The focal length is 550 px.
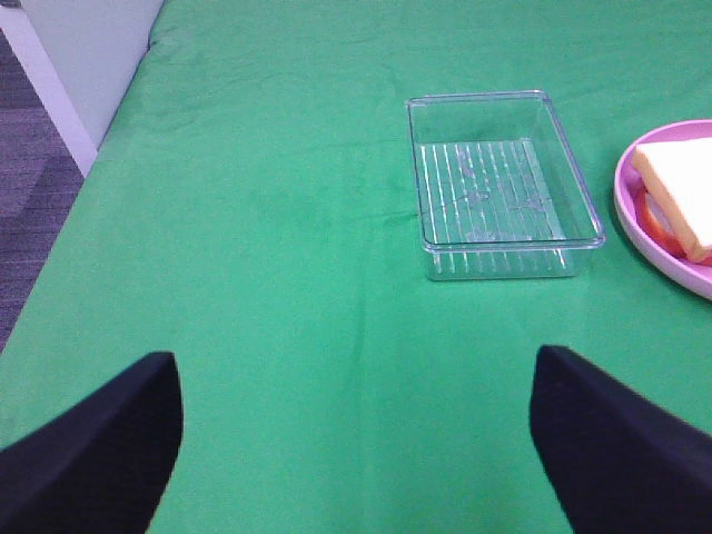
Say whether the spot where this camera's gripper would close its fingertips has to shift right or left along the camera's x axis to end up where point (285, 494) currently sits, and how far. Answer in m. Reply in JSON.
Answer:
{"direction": "left", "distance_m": 0.042}

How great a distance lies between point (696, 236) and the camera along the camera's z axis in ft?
1.323

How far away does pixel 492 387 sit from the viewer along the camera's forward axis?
381mm

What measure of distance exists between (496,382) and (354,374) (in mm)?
100

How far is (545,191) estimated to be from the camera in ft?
1.650

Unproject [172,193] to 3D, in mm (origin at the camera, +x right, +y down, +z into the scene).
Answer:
(-171, -47, 523)

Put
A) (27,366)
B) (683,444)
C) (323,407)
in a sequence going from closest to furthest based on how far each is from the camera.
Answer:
(683,444)
(323,407)
(27,366)

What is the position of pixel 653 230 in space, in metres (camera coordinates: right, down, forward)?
(0.241, -0.010, 0.446)

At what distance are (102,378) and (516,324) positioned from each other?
1.001 ft

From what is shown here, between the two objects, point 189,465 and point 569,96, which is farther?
point 569,96

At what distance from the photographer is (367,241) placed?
1.549 feet

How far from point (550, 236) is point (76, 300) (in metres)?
0.393

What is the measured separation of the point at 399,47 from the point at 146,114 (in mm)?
309

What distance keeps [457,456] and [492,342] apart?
90 mm

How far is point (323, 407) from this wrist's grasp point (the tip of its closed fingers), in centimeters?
26.9

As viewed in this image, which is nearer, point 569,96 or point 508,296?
point 508,296

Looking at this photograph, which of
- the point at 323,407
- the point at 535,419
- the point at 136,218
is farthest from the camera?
the point at 136,218

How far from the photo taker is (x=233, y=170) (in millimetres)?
539

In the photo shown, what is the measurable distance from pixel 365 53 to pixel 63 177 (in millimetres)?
1361

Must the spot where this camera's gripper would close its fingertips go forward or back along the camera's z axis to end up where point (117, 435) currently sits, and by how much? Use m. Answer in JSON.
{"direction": "back", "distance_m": 0.030}

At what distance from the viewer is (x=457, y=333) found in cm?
41.1

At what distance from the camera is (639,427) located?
0.084 metres

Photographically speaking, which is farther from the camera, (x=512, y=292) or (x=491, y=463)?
(x=512, y=292)

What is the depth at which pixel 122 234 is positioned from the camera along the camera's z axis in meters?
0.490

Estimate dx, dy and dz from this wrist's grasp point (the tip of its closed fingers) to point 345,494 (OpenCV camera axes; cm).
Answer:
(-0.5, 12.3, 21.9)

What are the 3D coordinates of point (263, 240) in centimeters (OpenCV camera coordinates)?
(-7.9, -0.2, 47.8)

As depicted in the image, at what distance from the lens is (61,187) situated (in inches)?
65.35
